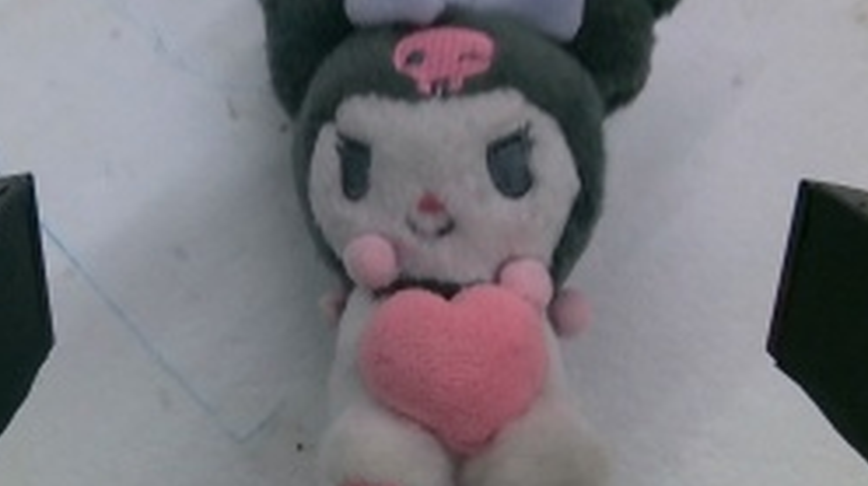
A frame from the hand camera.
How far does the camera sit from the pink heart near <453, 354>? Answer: The pink heart near <453, 354> lies at roughly 11.5 centimeters from the camera.
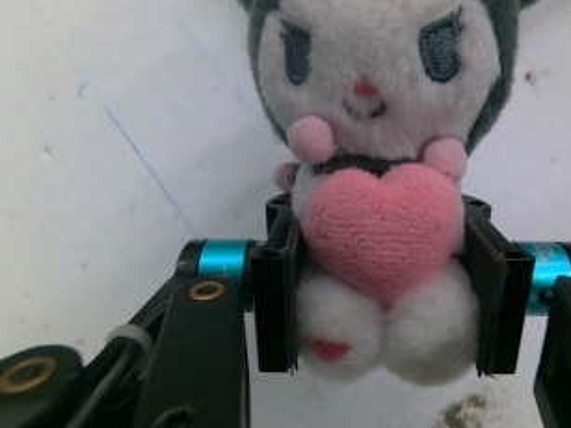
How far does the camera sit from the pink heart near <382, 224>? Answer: The pink heart near <382, 224> lies at roughly 5.9 centimeters from the camera.
